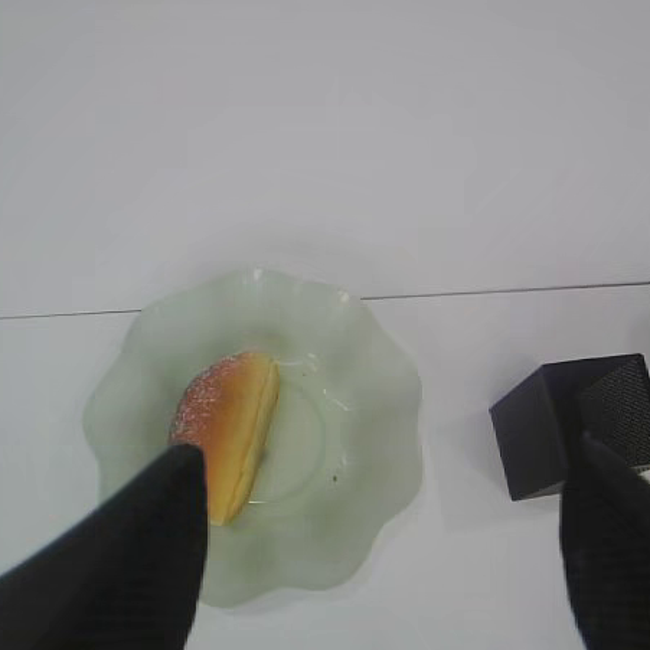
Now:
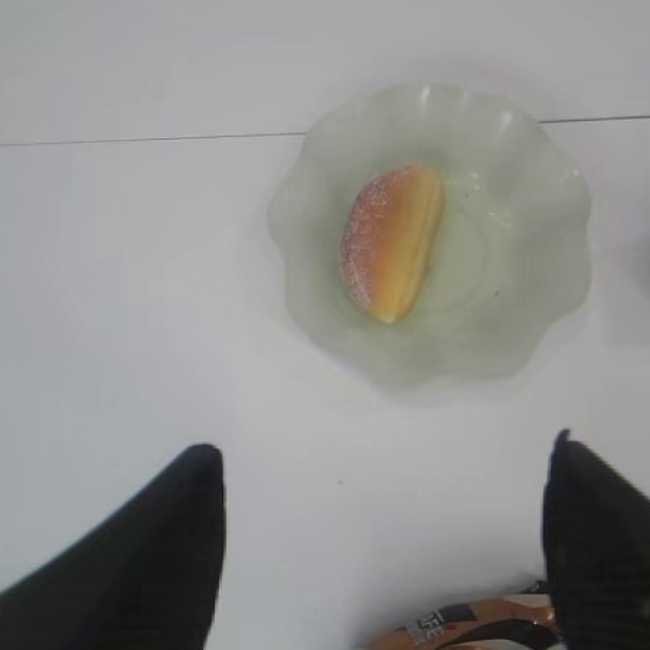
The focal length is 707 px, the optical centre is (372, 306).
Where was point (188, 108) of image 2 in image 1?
[3, 285]
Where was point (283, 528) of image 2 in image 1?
out of view
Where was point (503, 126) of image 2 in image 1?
[337, 311]
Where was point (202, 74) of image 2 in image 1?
[22, 247]
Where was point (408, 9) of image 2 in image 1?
[245, 184]
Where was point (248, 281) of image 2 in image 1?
[64, 479]
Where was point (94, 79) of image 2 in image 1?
out of view
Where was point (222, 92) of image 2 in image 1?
[44, 268]
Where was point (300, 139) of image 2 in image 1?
[129, 317]
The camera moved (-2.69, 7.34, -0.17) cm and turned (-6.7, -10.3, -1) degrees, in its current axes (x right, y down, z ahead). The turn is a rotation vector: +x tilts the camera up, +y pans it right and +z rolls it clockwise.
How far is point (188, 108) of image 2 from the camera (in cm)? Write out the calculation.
Match in image 1: (3, 285)
Lens distortion: small
With the camera's turn undone = (3, 285) rotated by (6.7, 10.3, 1) degrees = (151, 201)
Shift in y = 201 − 108 = 93 px
Pixels from centre = 201 − 306 = -105 px
Depth = (focal length × move down − pixels from centre × move ahead) / shift = (707 × 7.34 − (-105) × (-0.17)) / 93 = (5189.38 − 17.85) / 93 = 5171.53 / 93 = 55.6 cm
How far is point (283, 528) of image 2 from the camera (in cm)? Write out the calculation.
Match in image 1: out of view, so can't triangulate
Depth ≈ 47.3 cm
